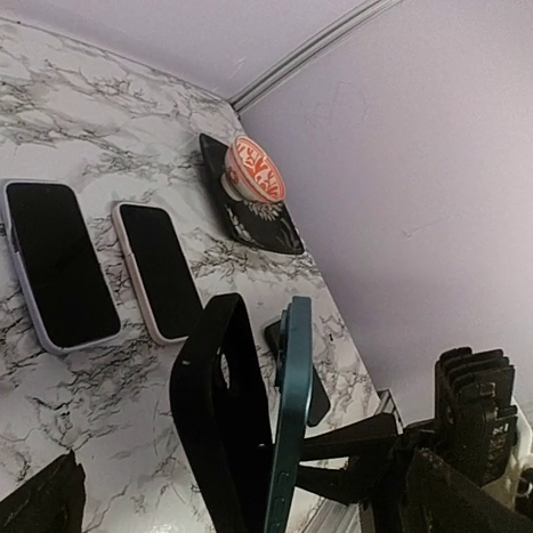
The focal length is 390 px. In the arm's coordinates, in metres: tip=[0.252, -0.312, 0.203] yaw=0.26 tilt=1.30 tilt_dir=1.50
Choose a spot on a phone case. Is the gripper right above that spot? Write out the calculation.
Phone case: at (42, 334)
Going straight down, the gripper lands at: (19, 498)
Offset right in the image ≈ -0.015 m, ignoring height (the point only appears right of the landing spot because of the viewpoint)
Offset up in the image ≈ 0.114 m
Image right, in the arm's axes = (cos(yaw), sin(yaw)) = (cos(0.26), sin(0.26)) = (0.966, 0.257)
Image up, in the arm's axes = (-sin(yaw), cos(yaw)) = (-0.257, 0.966)
Move = offset right · image right + offset up · image up = -0.015 · (0.966, 0.257) + 0.114 · (-0.257, 0.966) = (-0.044, 0.106) m
Goal = tip + move = (0.252, -0.312) + (-0.044, 0.106) = (0.208, -0.206) m
Distance to move = √((-0.044)² + 0.106²) = 0.115 m
Lined up (within 0.02 m)? 0.115 ≥ 0.02, so no
